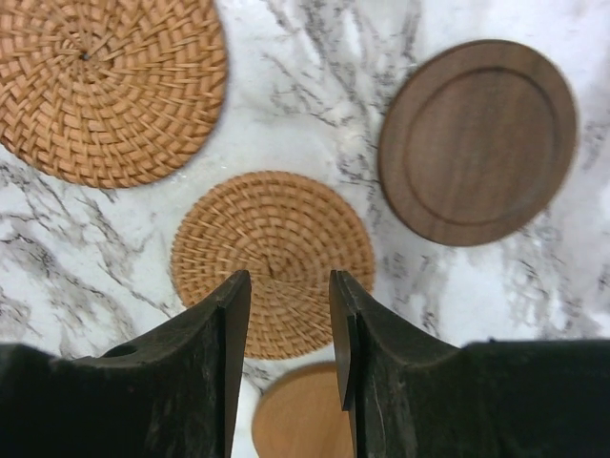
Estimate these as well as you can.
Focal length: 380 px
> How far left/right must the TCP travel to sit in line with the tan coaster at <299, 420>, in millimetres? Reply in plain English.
For the tan coaster at <299, 420>: 2 mm right.
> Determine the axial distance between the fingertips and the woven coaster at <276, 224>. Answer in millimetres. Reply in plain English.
Still 32 mm.
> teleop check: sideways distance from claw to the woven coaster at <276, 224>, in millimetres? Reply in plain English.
It's 7 mm left.
